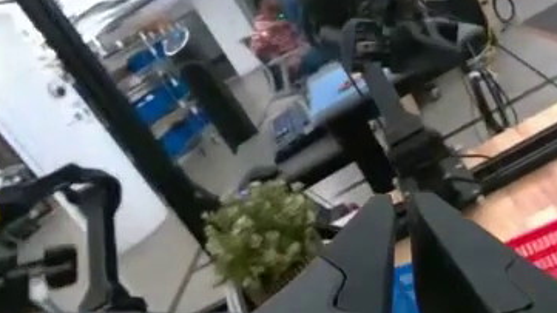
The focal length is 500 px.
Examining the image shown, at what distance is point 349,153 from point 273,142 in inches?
16.07

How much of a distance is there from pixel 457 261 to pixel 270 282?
2.278 feet

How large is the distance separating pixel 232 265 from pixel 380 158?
0.62 meters

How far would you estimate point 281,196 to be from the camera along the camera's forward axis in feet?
2.47

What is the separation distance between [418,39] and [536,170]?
361 mm

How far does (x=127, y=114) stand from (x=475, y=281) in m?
0.80

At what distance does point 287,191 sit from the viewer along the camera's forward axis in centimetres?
77.7

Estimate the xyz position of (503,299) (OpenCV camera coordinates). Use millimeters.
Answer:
(28, 18, 61)

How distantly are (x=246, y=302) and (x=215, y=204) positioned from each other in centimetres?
16.9

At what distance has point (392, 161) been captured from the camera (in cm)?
77.9

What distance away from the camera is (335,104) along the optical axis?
123.0 cm

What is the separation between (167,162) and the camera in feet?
2.79

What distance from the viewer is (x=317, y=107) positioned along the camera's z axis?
1.29 metres

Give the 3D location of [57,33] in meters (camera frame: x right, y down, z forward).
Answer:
(-0.317, -0.181, 0.770)

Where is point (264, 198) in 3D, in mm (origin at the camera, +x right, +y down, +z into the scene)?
(-17, 60, 747)

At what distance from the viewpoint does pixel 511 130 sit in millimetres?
906

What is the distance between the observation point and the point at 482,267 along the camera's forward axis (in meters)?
0.07

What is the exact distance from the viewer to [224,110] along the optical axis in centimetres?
205.0
